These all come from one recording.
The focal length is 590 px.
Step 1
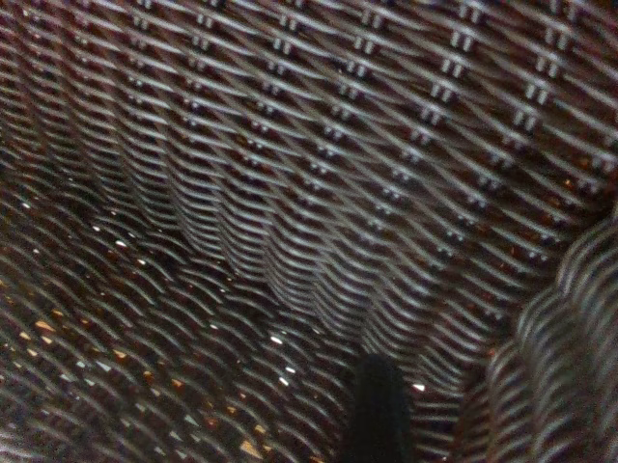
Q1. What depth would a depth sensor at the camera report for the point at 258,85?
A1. 16.1 centimeters

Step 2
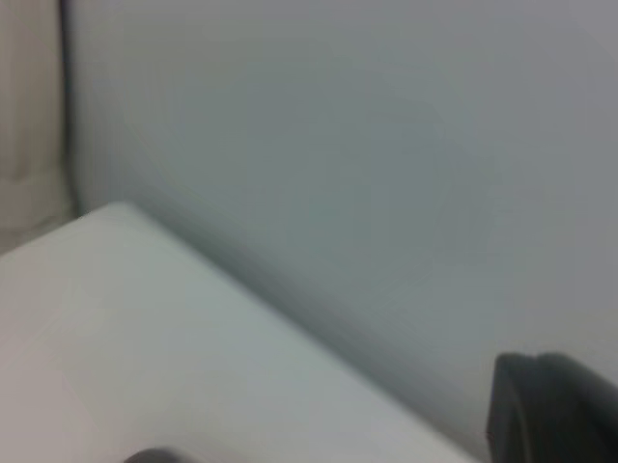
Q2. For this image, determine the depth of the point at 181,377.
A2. 63.9 centimeters

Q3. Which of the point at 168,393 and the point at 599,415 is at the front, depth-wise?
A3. The point at 599,415

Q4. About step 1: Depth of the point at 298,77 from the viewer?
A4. 15.5 centimeters

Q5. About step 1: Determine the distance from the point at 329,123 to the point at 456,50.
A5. 3.8 centimeters

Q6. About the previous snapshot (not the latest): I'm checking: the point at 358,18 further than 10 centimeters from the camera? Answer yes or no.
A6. Yes

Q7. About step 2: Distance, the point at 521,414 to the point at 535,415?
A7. 0.6 centimeters

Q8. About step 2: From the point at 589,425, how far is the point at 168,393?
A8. 57.6 centimeters

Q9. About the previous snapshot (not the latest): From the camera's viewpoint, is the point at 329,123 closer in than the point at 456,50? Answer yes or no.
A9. No

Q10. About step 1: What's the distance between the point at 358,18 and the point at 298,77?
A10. 2.2 centimeters

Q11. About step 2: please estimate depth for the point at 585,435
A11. 9.2 centimeters

